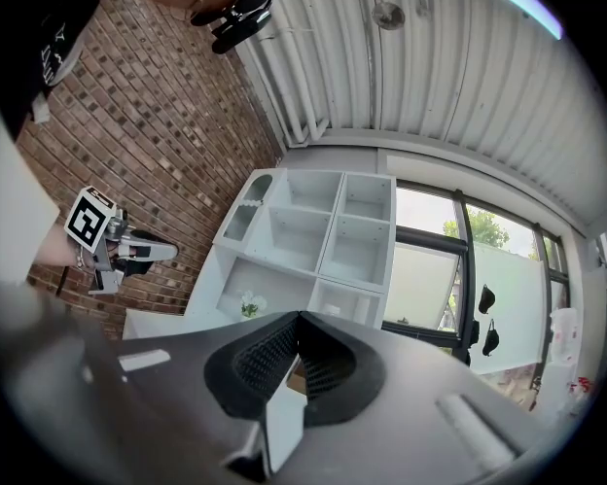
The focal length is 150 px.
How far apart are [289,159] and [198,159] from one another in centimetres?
102.7

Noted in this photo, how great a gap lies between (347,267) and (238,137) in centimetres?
122.0

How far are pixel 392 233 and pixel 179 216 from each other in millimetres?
1135

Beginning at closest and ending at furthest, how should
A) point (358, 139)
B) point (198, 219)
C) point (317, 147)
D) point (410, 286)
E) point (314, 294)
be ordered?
point (314, 294), point (198, 219), point (410, 286), point (358, 139), point (317, 147)

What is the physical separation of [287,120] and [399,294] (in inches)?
81.80

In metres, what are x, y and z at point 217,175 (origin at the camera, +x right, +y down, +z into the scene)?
(-0.592, -0.463, 0.873)

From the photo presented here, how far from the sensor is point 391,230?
60.6 centimetres

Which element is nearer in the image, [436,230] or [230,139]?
[230,139]

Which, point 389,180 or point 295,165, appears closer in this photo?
point 389,180

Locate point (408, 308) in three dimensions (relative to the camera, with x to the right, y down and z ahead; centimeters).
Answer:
(84.7, 53.6, 99.3)

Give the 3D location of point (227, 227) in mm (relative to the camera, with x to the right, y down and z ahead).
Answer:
(-480, -92, 859)

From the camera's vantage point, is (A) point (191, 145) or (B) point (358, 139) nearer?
(A) point (191, 145)

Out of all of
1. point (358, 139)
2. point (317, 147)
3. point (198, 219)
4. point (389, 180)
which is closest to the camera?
point (389, 180)

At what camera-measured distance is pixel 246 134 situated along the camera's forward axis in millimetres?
987

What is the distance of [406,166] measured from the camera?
1.21 meters

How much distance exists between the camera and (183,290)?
2.594 feet

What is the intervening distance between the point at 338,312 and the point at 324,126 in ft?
5.43

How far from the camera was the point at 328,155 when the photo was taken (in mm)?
1393

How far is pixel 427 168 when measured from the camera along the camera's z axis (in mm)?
1113

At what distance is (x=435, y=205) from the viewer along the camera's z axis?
121.8 centimetres

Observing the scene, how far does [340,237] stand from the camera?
2.958 feet

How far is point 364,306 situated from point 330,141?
5.108 feet

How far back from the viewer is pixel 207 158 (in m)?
0.77
